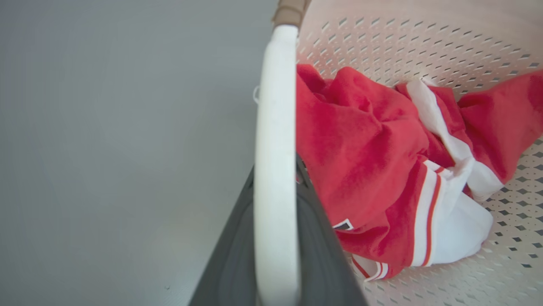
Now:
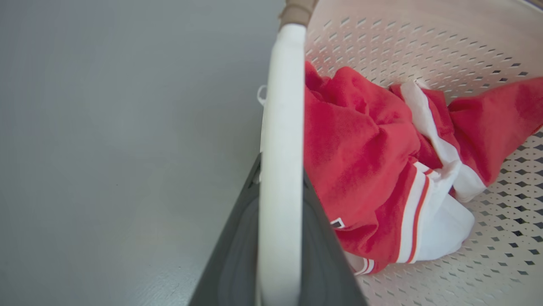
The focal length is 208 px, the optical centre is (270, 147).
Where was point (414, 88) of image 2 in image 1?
[420, 85]
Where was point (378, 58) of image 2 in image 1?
[381, 57]
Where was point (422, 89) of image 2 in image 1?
[429, 86]
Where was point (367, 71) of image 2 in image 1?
[371, 71]
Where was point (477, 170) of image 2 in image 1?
[492, 167]
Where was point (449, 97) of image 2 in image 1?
[458, 93]
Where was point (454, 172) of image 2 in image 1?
[467, 169]
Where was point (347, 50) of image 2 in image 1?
[349, 52]
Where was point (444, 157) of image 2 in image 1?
[456, 154]
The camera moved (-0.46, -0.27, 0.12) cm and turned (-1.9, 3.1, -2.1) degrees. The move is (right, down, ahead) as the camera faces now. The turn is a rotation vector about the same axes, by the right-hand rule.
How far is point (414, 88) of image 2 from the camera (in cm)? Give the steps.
Match in image 1: (420, 85)
Lens distortion: small
Without the rotation = (420, 85) rotated by (1.9, -3.1, 2.1) degrees = (407, 85)
Shift in x = 407 - 414 = -7 px, too small to triangulate
Estimated depth: about 20.5 cm
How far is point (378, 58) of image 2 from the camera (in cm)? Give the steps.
Match in image 1: (381, 57)
Lens distortion: small
Without the rotation = (381, 57) rotated by (1.9, -3.1, 2.1) degrees = (372, 55)
Shift in x = 372 - 378 = -6 px, too small to triangulate
Estimated depth: about 18.6 cm
